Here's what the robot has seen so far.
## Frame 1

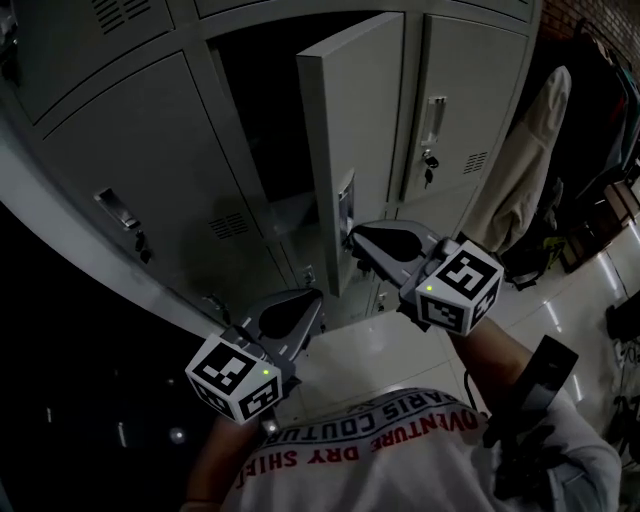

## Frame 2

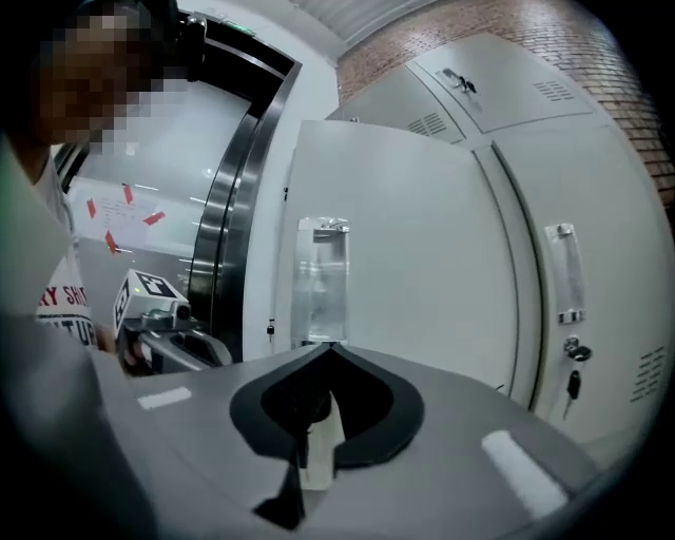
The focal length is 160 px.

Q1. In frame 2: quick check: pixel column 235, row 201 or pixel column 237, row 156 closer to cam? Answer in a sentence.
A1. Between pixel column 235, row 201 and pixel column 237, row 156, the one closer to the camera is pixel column 235, row 201.

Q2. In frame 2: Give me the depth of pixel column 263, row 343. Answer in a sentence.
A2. From the look of it, pixel column 263, row 343 is 494 mm from the camera.

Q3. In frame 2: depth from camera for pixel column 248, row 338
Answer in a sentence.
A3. The depth of pixel column 248, row 338 is 464 mm.

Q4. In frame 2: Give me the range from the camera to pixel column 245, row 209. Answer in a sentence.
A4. From the lens, pixel column 245, row 209 is about 496 mm away.

